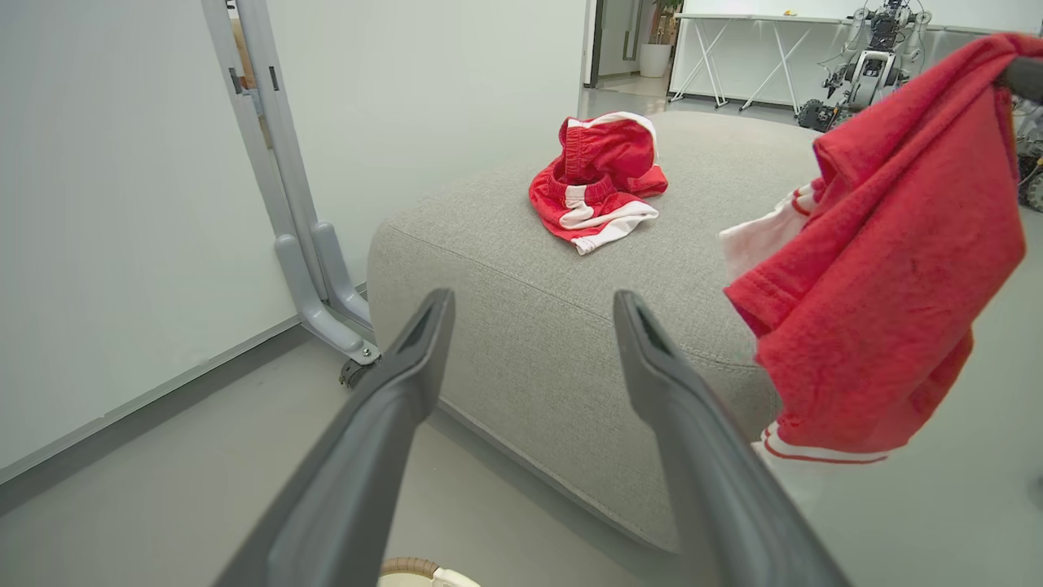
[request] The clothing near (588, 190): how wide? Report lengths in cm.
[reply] 14.4 cm
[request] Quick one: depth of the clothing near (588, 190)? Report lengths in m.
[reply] 0.442 m
